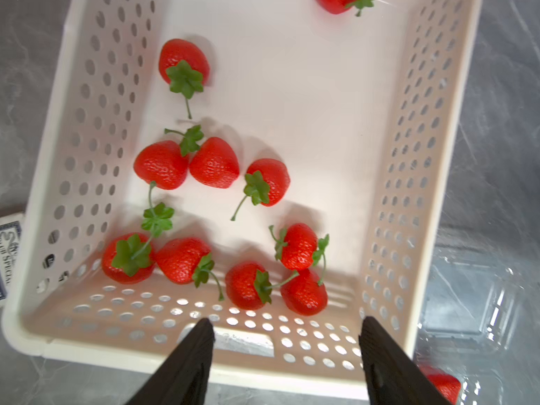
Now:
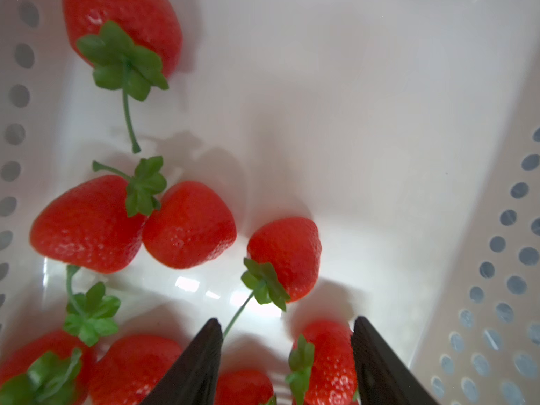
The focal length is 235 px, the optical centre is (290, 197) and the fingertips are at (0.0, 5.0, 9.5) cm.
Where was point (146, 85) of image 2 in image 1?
[192, 90]
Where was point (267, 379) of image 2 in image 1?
[262, 267]
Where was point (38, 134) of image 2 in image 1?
[136, 116]
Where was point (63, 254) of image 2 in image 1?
[149, 175]
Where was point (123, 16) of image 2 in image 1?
[186, 58]
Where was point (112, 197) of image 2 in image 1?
[173, 146]
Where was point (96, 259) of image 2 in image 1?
[165, 178]
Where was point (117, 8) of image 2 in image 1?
[184, 54]
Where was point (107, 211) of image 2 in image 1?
[171, 153]
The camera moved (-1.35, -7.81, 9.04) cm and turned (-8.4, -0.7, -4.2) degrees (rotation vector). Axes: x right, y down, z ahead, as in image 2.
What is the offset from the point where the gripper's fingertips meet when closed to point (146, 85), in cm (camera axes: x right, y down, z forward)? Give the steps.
Same point in image 1: (192, 90)
Lens distortion: small
With the camera's turn undone = (192, 90) rotated by (8.4, 0.7, 4.2) degrees = (197, 38)
Parallax in x = 197 - 146 = 51 px
Pixels from centre = 197 - 290 = -93 px
Depth = (focal length × move right - pixels from centre × move ahead) / parallax = (235 × (-1.35) - (-93) × 9.04) / 51 = (-317.25 - (-840.72)) / 51 = 523.47 / 51 = 10.3 cm
Right of the camera ≈ -6.3 cm
Down from the camera ≈ -4.6 cm
Offset = (right, down, depth) - fingertips = (-6.3, -4.6, 10.3) - (0.0, 5.0, 9.5) = (-6.3, -9.6, 0.8) cm
Would the fingertips close on that exact spot? no
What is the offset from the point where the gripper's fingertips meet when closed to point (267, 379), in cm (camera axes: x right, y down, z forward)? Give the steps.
Same point in image 1: (262, 267)
Lens distortion: small
With the camera's turn undone = (262, 267) rotated by (8.4, 0.7, 4.2) degrees = (262, 229)
Parallax in y = 229 - 379 = -150 px
Pixels from centre = 229 - 197 = 32 px
Depth = (focal length × move down - pixels from centre × move ahead) / parallax = (235 × (-7.81) - 32 × 9.04) / (-150) = (-1835.35 - 289.28) / (-150) = -2124.63 / (-150) = 14.2 cm
Right of the camera ≈ -1.4 cm
Down from the camera ≈ 10.3 cm
Offset = (right, down, depth) - fingertips = (-1.4, 10.3, 14.2) - (0.0, 5.0, 9.5) = (-1.4, 5.3, 4.7) cm
Would the fingertips close on that exact spot? no
